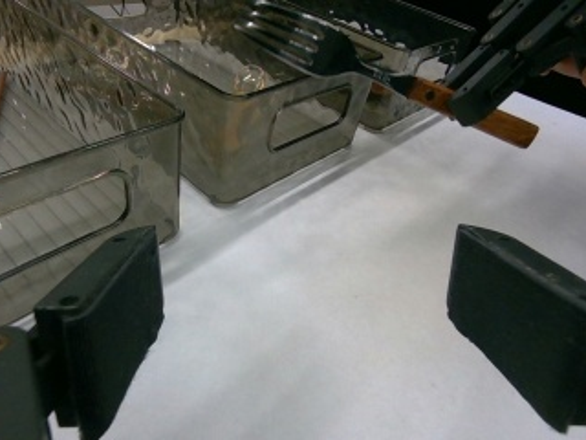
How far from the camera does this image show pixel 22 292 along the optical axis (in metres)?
0.159

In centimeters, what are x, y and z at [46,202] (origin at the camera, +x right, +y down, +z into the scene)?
(-14.3, -1.0, 22.3)

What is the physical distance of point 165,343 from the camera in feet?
0.579

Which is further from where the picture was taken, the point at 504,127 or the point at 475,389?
the point at 504,127

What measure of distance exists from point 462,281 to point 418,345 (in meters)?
0.119

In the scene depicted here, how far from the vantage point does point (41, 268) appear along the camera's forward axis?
0.160 metres

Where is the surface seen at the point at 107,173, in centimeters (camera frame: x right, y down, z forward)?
(-7.7, -1.9, 16.0)

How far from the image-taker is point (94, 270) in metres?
0.073

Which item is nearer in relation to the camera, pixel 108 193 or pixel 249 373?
pixel 249 373

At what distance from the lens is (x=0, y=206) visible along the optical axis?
132mm

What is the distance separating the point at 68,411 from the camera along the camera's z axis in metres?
0.064

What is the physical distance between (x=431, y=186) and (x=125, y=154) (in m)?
0.237

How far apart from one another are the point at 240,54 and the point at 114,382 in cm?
38.1

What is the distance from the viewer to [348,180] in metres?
0.303

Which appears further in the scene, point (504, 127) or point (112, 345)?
point (504, 127)

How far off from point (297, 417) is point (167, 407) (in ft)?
0.174

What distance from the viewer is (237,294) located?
0.205 metres
